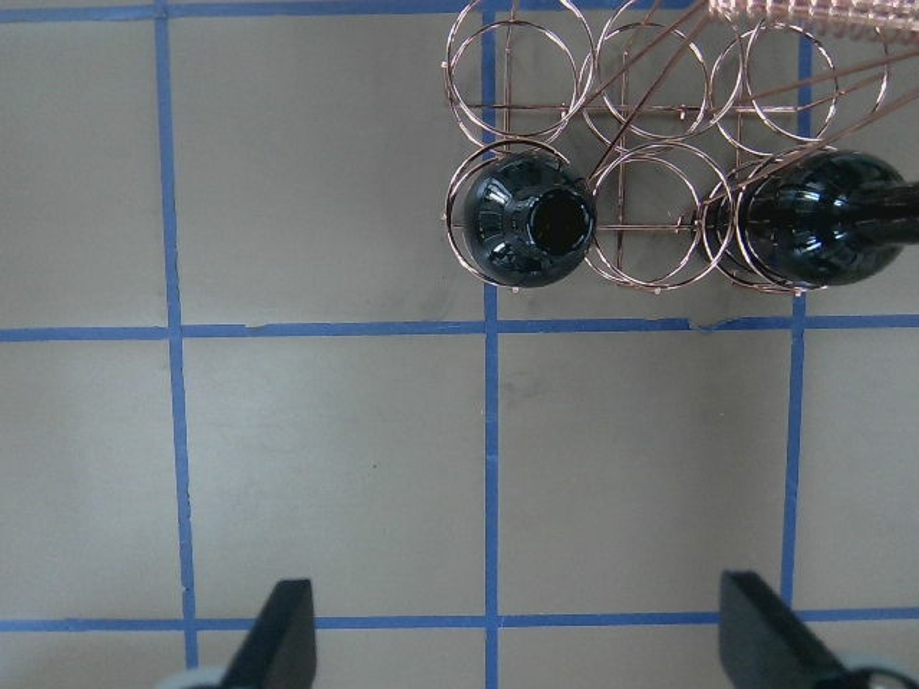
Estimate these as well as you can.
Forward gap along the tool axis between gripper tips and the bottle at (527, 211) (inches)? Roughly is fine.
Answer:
About 4 inches.
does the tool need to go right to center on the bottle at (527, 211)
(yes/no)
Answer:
Yes.
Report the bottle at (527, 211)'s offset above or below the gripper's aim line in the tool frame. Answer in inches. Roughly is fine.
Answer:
Up: 4 inches.
